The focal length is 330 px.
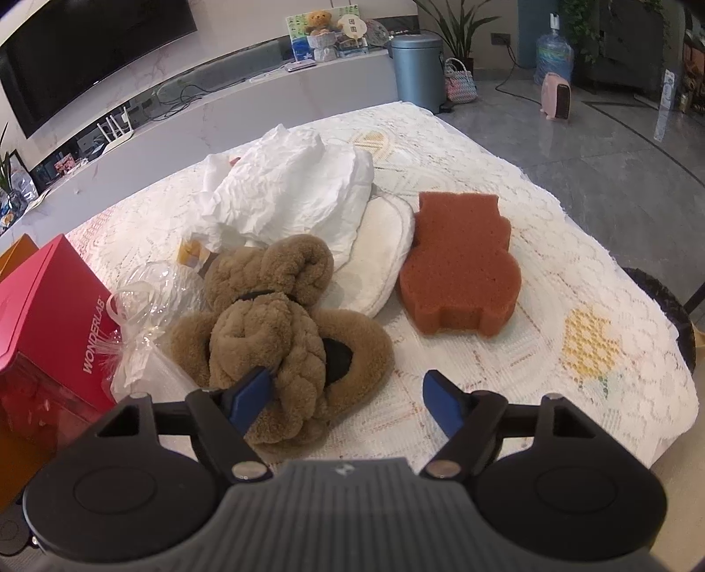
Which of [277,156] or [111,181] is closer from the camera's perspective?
[277,156]

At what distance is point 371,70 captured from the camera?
132.0 cm

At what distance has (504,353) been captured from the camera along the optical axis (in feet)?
0.598

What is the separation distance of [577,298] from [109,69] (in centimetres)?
193.2

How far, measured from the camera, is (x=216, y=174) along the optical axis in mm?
237

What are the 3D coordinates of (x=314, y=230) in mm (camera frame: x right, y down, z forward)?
(-23, -47, 230)

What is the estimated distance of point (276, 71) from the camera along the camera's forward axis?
1.341 meters

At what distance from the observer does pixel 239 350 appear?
0.497 ft

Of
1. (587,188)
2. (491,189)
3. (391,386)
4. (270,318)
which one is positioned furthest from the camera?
(587,188)

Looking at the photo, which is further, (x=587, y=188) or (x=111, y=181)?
(x=111, y=181)

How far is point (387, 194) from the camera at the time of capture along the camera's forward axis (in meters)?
0.250

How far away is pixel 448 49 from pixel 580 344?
1.861 meters

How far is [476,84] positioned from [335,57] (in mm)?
936

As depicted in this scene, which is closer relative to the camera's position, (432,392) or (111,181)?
(432,392)

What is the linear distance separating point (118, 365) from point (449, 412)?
0.194 meters

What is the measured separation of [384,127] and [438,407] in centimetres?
39.4

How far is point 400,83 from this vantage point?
131.4 centimetres

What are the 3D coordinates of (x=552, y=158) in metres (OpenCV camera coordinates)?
(0.788, -0.531, 1.001)

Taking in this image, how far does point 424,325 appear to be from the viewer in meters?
0.187

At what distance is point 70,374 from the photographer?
5.51 inches

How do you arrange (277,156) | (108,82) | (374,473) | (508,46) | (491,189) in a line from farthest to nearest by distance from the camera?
1. (508,46)
2. (108,82)
3. (491,189)
4. (277,156)
5. (374,473)

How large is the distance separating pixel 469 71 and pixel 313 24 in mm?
829

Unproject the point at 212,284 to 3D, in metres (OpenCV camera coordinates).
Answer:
(-0.085, -0.007, 0.196)
